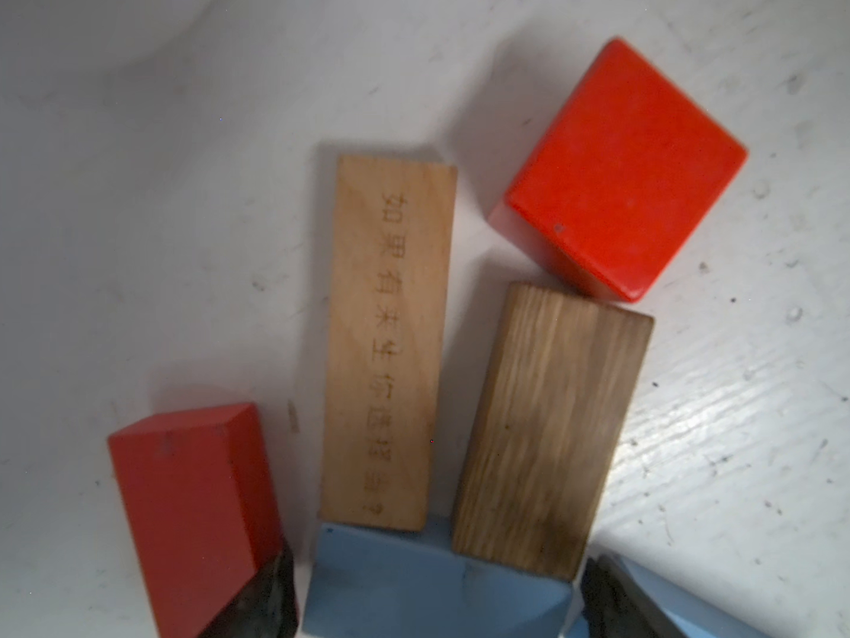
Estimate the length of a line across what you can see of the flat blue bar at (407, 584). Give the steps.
Physical size ≈ 6.0 cm
Edge pixels: (314, 560), (562, 624)
Size in the image = √((562 − 314)² + (624 − 560)²) = 256 px
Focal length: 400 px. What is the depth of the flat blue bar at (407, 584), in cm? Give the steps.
Depth = focal length × physical size / size in the image = 400 × 6.0 / 256 = 9.4 cm
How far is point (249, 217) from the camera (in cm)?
9.6
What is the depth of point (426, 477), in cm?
9.1
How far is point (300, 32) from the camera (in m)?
0.089
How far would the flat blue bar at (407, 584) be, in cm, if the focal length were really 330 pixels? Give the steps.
Depth = focal length × physical size / size in the image = 330 × 6.0 / 256 = 7.7 cm
